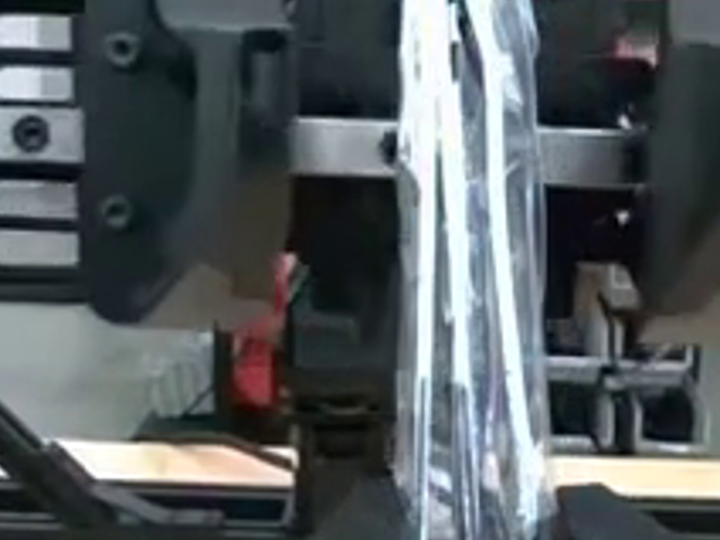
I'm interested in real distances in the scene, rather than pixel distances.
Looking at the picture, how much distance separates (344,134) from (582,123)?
43mm

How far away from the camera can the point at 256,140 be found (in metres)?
0.179

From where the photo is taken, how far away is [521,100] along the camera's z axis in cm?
13.1

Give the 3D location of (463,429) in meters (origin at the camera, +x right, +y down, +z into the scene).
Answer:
(0.011, 0.017, 0.117)

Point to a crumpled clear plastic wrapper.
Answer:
[456, 300]

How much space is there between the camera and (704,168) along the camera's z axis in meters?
0.177

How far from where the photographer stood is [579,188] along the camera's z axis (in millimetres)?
193

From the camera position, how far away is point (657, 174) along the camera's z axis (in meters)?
0.178

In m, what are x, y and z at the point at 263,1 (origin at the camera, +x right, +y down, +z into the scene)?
(-0.016, -0.044, 0.185)

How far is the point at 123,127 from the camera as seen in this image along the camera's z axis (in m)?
0.182

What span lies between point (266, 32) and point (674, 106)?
67 mm

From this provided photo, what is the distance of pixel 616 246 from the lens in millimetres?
194

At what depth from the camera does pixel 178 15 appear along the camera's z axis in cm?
18.4

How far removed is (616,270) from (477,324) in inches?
3.29
